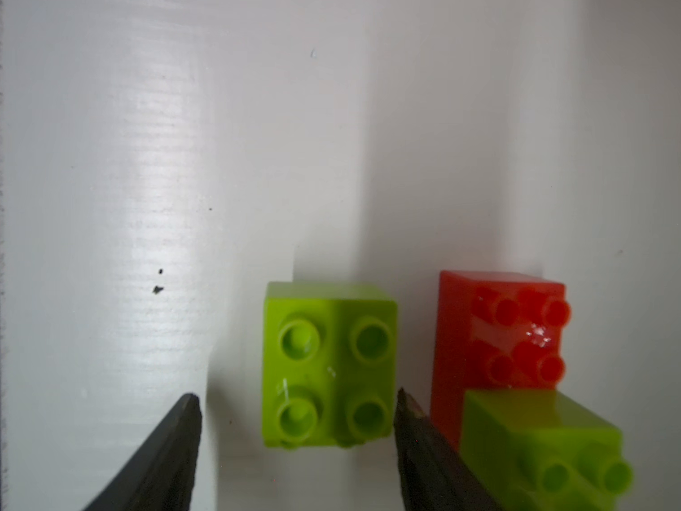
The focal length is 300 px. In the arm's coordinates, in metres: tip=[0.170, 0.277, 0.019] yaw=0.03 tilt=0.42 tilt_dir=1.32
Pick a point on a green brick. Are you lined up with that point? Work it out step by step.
Green brick: at (331, 335)
Going straight down, the gripper lands at: (299, 415)
Error right in the picture ~ 0.006 m
Error up in the picture ~ 0.030 m
Picture right, in the arm's axes = (cos(yaw), sin(yaw)) = (cos(0.03), sin(0.03)) = (1.000, 0.030)
Picture up, in the arm's axes = (-sin(yaw), cos(yaw)) = (-0.030, 1.000)
Move = error right * picture right + error up * picture up = 0.006 * (1.000, 0.030) + 0.030 * (-0.030, 1.000) = (0.005, 0.030) m
New position = tip + move = (0.170, 0.277) + (0.005, 0.030) = (0.175, 0.307) m
Length of the move = sqrt(0.005**2 + 0.030**2) = 0.030 m
Lined up (within 0.02 m)? 0.030 >= 0.02, so no
